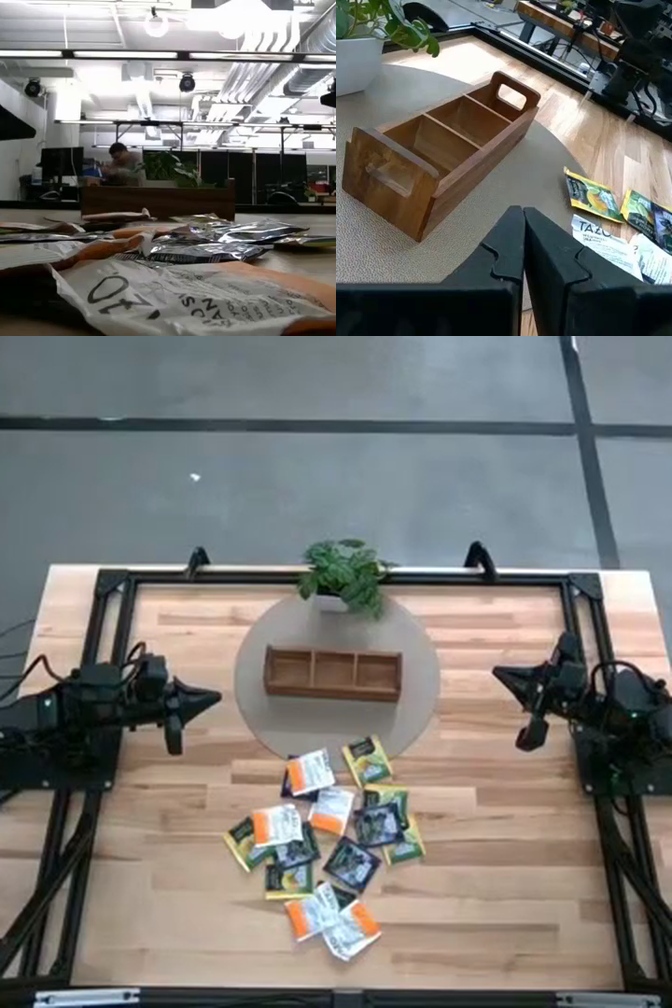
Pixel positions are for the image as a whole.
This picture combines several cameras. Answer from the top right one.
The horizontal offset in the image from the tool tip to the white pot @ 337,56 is 17.0 centimetres left.
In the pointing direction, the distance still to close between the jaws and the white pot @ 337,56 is 21.7 centimetres.
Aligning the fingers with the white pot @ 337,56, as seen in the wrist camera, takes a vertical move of 6.1 centimetres up.
